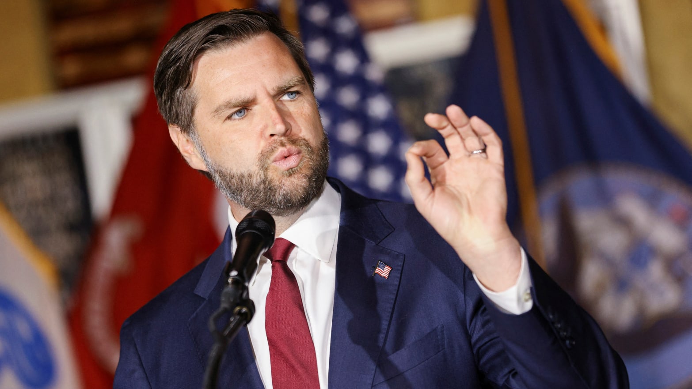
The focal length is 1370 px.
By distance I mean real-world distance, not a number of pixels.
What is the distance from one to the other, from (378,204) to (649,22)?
4.04m

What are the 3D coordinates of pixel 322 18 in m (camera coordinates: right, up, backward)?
(-0.12, 0.89, -6.91)

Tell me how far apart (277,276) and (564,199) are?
337 cm

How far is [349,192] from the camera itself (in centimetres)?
324

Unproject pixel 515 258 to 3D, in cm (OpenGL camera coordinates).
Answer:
(29, -11, -238)

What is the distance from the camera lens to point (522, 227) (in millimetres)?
6262

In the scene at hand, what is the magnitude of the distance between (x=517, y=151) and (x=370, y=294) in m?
3.56

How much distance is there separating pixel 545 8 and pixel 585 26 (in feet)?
0.69

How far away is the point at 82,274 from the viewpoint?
6.72 metres

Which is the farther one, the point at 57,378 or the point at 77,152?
the point at 77,152

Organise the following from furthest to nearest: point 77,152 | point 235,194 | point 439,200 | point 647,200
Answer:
point 77,152 → point 647,200 → point 235,194 → point 439,200

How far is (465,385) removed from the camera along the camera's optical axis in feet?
8.82

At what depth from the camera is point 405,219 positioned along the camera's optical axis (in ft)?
10.2

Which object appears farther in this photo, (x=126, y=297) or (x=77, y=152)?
(x=77, y=152)

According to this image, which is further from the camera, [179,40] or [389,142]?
[389,142]

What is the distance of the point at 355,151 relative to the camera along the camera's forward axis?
21.7 ft

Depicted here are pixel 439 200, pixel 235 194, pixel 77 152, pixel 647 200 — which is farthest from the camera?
pixel 77 152

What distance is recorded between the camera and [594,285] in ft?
19.6

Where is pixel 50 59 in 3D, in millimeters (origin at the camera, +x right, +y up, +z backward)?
(-1870, 853, -8680)

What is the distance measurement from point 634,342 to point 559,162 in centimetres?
88

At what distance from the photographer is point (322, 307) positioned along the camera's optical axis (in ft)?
9.53

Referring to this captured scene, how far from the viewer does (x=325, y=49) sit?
22.5 feet

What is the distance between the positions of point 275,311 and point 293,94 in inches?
20.1
